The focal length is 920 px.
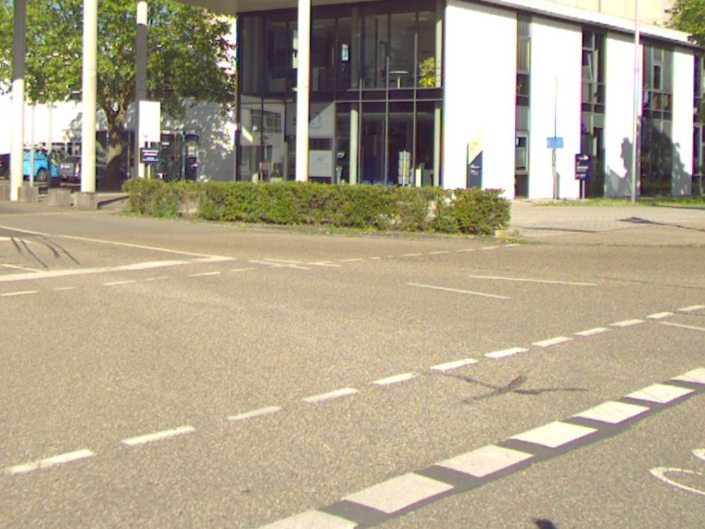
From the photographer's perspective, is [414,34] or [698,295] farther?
[414,34]

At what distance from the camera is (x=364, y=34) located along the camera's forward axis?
3728cm

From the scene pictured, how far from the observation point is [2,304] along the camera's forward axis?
9.15 m

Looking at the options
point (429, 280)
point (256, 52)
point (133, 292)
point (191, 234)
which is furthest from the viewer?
point (256, 52)

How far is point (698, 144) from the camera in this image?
52.7 m

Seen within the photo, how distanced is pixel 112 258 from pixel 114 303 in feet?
14.2

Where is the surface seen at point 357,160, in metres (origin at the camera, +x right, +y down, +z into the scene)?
(0.17, -4.16, 38.54)

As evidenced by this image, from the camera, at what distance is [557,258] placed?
47.4 ft

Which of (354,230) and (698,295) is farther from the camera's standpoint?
(354,230)

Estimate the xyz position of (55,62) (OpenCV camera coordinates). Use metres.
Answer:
(-12.83, -8.33, 37.92)

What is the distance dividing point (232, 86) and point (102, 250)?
30276mm

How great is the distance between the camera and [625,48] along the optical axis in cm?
4609

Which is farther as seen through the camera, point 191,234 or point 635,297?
point 191,234

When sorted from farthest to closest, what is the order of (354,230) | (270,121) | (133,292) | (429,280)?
(270,121), (354,230), (429,280), (133,292)

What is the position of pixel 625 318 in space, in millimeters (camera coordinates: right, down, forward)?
(2481, 445, 9219)

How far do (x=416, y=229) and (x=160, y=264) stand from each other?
7.15 m

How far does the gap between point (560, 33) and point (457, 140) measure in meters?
8.85

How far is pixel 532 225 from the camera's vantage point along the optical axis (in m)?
20.2

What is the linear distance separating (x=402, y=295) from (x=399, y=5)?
2988 cm

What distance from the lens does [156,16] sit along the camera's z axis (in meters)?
39.3

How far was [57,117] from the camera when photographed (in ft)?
190

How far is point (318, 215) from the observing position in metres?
20.1

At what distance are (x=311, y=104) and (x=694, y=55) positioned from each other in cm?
2376
